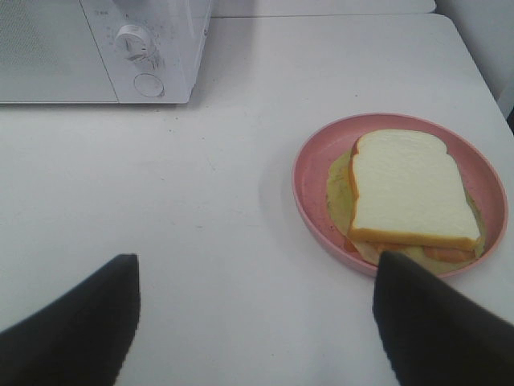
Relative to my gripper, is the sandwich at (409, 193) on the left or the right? right
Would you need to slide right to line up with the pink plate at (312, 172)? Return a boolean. True
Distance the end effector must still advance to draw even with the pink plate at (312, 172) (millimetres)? 323
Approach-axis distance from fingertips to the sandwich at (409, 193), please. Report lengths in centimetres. 24.4
